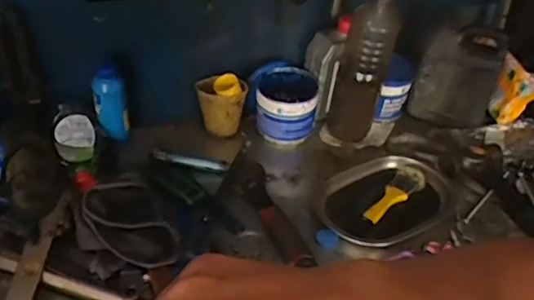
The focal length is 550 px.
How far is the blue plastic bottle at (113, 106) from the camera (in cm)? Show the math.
Edge pixels: (107, 63), (118, 140)
Physical size ≈ 12.1 cm
Size in the image = √((118 - 107)² + (140 - 63)²) = 78 px
Distance = focal length · physical size / size in the image = 550 · 12.1 / 78 = 85.3 cm
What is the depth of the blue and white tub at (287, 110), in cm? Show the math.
Edge pixels: (286, 66), (286, 144)
Physical size ≈ 13.3 cm
Size in the image = 144 - 66 = 78 px
Distance = focal length · physical size / size in the image = 550 · 13.3 / 78 = 93.8 cm
